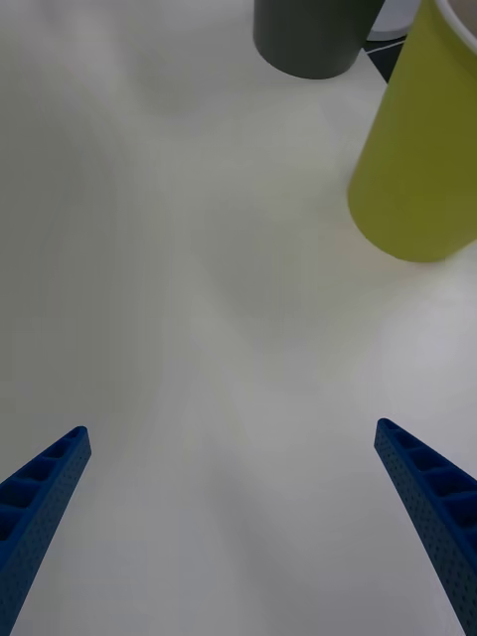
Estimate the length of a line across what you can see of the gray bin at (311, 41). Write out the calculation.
Physical size ~ 15.3 cm
Edges: (253, 40), (366, 40)
Apparent size = 366 - 253 = 113 px
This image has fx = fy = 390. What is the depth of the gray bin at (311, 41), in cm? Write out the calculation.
Depth = focal length * physical size / apparent size = 390 * 15.3 / 113 = 52.8 cm
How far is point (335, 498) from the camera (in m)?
0.352
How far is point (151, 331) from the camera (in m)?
0.390
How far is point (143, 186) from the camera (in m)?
0.452
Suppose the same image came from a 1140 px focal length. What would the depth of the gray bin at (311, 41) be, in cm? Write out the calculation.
Depth = focal length * physical size / apparent size = 1140 * 15.3 / 113 = 154.4 cm
